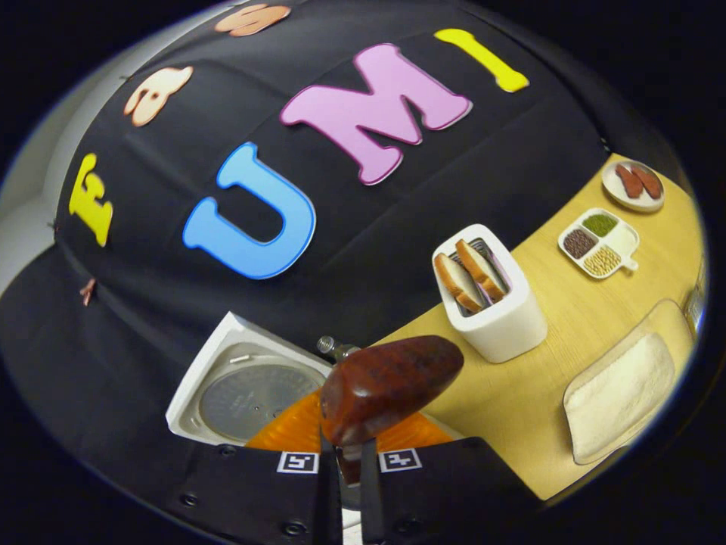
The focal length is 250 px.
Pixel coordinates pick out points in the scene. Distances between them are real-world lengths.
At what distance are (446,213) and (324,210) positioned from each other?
283 millimetres

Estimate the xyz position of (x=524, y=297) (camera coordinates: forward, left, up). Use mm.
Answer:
(251, -202, -33)

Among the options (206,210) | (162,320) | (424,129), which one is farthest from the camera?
(162,320)

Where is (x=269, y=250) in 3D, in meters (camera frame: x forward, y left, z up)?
(0.560, 0.227, 0.063)

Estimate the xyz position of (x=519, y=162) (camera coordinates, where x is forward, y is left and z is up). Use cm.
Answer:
(46.2, -41.1, 32.1)

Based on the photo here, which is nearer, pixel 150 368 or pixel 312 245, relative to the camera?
pixel 312 245

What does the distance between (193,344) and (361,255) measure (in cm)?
71.7

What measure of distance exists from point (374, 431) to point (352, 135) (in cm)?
52.8

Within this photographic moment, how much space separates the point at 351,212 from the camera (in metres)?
0.518

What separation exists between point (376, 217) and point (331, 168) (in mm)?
158

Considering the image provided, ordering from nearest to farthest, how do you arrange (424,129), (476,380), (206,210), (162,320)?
1. (476,380)
2. (424,129)
3. (206,210)
4. (162,320)

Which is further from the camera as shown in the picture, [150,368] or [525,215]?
[150,368]

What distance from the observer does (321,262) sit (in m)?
0.575

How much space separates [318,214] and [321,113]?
0.851 ft

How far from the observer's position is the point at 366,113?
40.3cm

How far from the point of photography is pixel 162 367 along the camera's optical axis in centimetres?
70.0

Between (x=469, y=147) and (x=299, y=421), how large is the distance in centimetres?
60.9

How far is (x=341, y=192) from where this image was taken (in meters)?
0.493

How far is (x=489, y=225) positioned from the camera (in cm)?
55.2

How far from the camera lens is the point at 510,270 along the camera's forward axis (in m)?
0.293

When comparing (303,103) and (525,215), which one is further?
(525,215)

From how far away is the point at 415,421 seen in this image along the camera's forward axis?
93 millimetres

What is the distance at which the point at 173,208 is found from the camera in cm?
47.6
